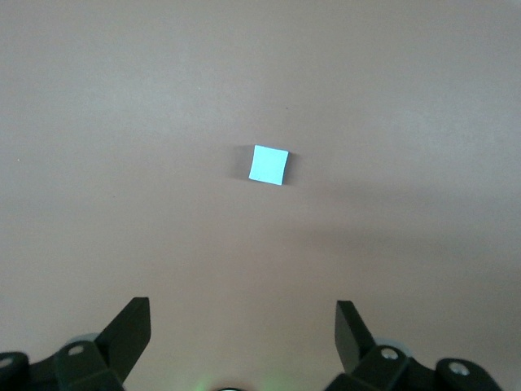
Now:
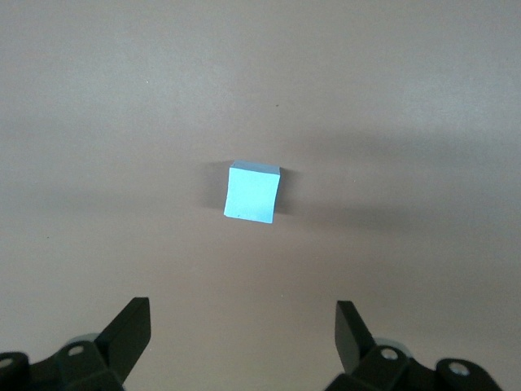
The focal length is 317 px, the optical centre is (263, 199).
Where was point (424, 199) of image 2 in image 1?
[386, 178]
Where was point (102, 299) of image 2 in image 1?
[148, 246]
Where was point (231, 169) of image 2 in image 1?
[256, 146]
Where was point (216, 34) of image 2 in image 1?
[248, 59]
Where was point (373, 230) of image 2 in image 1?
[351, 199]
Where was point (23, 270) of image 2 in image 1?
[91, 222]
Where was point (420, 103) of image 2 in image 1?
[383, 111]
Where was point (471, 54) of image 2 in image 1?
[415, 81]
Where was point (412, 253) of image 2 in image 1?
[378, 217]
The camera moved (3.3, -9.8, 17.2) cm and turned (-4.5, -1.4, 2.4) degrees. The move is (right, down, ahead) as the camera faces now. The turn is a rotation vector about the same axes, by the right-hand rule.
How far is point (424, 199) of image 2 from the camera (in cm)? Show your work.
Match in image 1: (386, 178)
Lens distortion: small
Corrected for the turn = (386, 178) rotated by (4.5, 1.4, -2.4) degrees = (395, 147)
Parallax in y = 147 - 199 = -52 px
Pixels from centre = 147 - 199 = -52 px
Depth = (focal length * move down - pixels from centre * move ahead) / parallax = (317 * (-9.8) - (-52) * 17.2) / (-52) = (-3106.6 - (-894.4)) / (-52) = -2212.2 / (-52) = 42.5 cm
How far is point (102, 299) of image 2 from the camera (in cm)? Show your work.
Match in image 1: (148, 246)
Lens distortion: small
Corrected for the turn = (148, 246) rotated by (4.5, 1.4, -2.4) degrees = (159, 225)
Parallax in y = 225 - 299 = -74 px
Pixels from centre = 225 - 199 = 26 px
Depth = (focal length * move down - pixels from centre * move ahead) / parallax = (317 * (-9.8) - 26 * 17.2) / (-74) = (-3106.6 - 447.2) / (-74) = -3553.8 / (-74) = 48.0 cm
